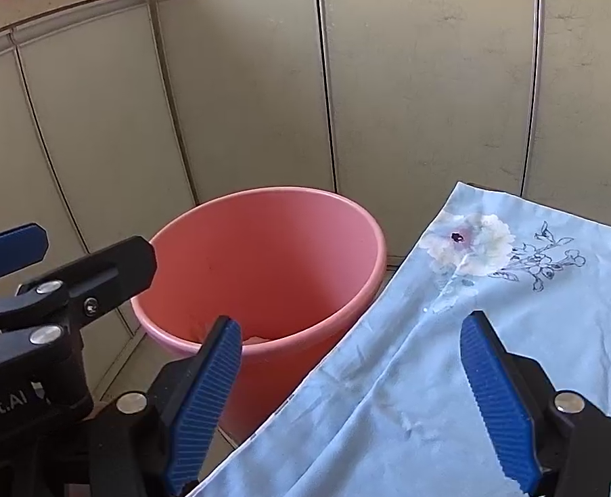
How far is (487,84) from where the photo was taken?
0.653 m

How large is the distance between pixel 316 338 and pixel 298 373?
38 millimetres

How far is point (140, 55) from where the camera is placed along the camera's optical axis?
765mm

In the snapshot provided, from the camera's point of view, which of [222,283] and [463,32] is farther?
[463,32]

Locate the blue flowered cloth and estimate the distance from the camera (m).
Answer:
[586,349], 0.233 m

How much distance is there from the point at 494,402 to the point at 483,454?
142 mm

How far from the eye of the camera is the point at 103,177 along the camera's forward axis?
2.419 ft

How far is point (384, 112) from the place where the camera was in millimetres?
756

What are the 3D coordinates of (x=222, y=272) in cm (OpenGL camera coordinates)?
(-9.2, -2.7, -45.8)

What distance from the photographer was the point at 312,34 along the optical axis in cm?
70.5

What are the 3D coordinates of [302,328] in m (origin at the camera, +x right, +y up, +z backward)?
(-0.005, -0.101, -0.520)

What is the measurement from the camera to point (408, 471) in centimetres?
19.9

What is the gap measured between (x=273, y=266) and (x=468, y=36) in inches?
20.30

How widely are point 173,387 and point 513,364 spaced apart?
0.265 ft

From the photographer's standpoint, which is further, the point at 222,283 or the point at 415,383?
the point at 222,283

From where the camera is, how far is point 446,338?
266 mm

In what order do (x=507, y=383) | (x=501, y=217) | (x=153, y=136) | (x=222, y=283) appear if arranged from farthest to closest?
1. (x=153, y=136)
2. (x=222, y=283)
3. (x=501, y=217)
4. (x=507, y=383)

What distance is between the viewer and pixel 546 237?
324 millimetres
